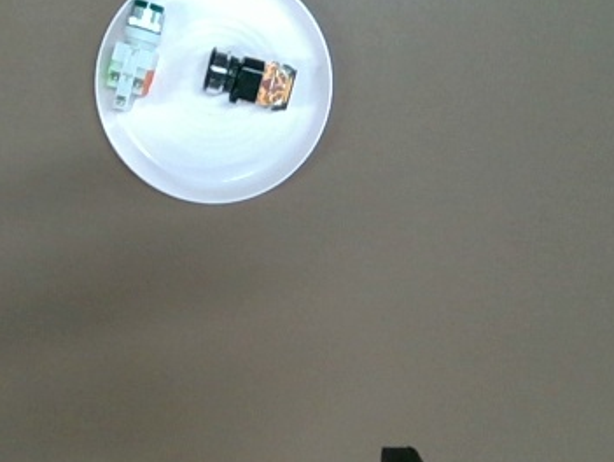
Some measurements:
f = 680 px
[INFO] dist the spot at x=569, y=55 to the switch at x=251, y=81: 25.7 cm.
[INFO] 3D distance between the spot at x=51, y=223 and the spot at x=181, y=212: 10.9 cm.
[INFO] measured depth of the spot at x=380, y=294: 59.3 cm.
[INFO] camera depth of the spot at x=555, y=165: 58.2 cm.
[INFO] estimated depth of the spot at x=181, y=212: 55.7 cm.
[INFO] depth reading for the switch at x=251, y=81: 51.0 cm.
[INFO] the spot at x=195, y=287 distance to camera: 57.4 cm.
